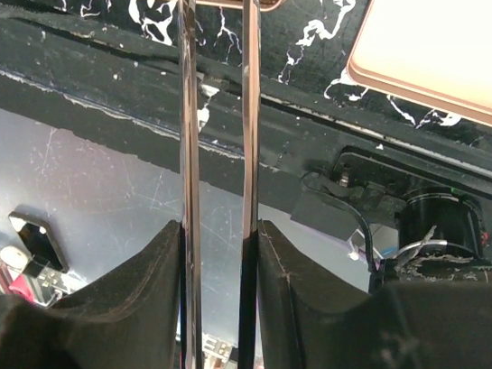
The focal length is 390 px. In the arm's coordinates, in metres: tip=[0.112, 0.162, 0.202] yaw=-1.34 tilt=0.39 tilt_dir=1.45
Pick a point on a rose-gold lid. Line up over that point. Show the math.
Rose-gold lid: pixel (481, 44)
Going straight down, the gripper lands at: (314, 33)
Error right in the image ≈ 0.106 m
Error up in the image ≈ 0.010 m, ignoring height (the point only appears below the landing spot because of the viewpoint)
Image right, in the arm's axes = (cos(yaw), sin(yaw)) = (cos(-1.34), sin(-1.34)) = (0.229, -0.973)
Image up, in the arm's axes = (-sin(yaw), cos(yaw)) = (0.973, 0.229)
Move = error right × image right + error up × image up = 0.106 × (0.229, -0.973) + 0.010 × (0.973, 0.229) = (0.034, -0.101) m
New position = tip + move = (0.112, 0.162) + (0.034, -0.101) = (0.146, 0.061) m
Length of the move = √(0.034² + (-0.101)²) = 0.107 m
Lined up before the move (within 0.02 m)? 0.107 ≥ 0.02, so no
